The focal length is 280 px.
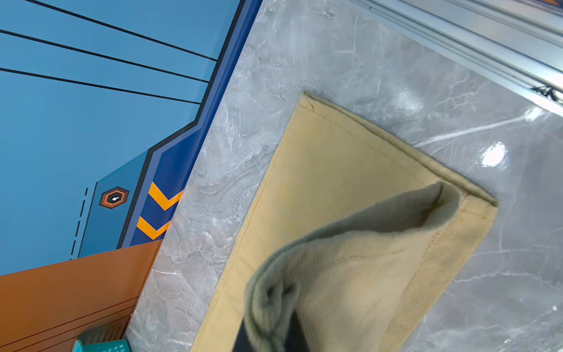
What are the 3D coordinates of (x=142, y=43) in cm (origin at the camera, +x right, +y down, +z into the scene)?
(-17.9, -15.9, 34.6)

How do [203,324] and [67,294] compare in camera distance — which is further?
[67,294]

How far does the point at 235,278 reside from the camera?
43.8 centimetres

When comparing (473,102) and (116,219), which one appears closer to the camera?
(473,102)

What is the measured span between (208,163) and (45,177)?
0.226m

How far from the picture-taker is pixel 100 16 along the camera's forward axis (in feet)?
0.985

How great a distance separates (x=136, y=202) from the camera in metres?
0.508

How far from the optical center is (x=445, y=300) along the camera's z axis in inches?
10.14

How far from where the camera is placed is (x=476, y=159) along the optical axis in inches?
9.35

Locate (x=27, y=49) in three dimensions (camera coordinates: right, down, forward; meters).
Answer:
(-0.270, -0.125, 0.280)

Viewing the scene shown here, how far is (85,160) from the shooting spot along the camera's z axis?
39.7 cm

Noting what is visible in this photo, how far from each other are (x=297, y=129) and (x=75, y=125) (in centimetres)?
29.3

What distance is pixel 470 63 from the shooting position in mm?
237

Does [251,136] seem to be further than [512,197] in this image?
Yes

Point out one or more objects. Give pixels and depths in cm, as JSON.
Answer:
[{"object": "bunched leg cuff", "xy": [270, 308], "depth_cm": 8.0}]

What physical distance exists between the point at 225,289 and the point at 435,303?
30.7cm

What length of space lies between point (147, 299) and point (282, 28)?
0.604 meters

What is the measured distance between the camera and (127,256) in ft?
1.921
